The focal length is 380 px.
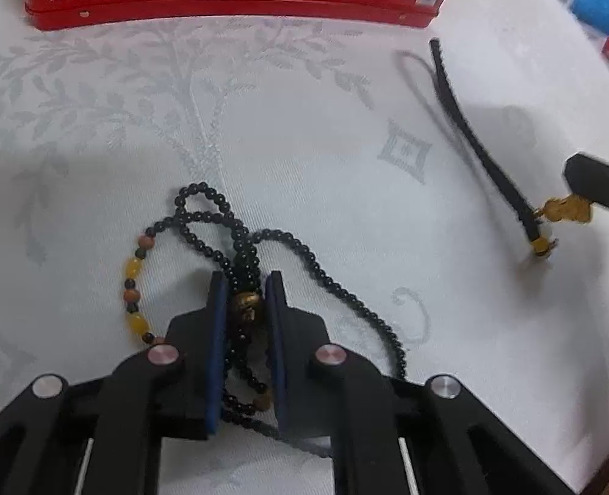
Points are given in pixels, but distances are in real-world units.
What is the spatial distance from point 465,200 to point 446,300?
0.168ft

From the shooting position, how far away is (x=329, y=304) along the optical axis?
136 mm

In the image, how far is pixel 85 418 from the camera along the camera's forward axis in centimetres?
6.4

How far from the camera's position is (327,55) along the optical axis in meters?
0.173

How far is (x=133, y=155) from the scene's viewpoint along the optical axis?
129mm

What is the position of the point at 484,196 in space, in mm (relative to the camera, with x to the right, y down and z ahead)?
(92, -23, 174)

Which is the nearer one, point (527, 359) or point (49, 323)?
point (49, 323)

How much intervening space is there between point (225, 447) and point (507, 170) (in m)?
0.191

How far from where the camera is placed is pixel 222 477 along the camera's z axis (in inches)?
4.24

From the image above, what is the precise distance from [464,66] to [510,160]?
2.70 inches

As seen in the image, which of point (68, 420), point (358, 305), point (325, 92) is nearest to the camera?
point (68, 420)

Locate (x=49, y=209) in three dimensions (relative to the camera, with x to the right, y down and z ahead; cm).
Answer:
(-9.3, -1.1, 11.3)

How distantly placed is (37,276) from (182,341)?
0.065m

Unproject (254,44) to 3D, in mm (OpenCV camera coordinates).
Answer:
(-22, -98, 162)

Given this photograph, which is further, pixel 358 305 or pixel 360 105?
pixel 360 105

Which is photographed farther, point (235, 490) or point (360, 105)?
point (360, 105)

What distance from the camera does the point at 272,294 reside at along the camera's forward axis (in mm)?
109

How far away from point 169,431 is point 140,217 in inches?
3.14

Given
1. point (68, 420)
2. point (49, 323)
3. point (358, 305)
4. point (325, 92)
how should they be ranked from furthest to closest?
1. point (325, 92)
2. point (358, 305)
3. point (49, 323)
4. point (68, 420)

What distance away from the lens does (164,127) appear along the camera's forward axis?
0.136m

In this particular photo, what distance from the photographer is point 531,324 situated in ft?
0.529

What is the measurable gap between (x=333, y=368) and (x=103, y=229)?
9.2 centimetres

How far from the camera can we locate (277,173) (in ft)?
0.474
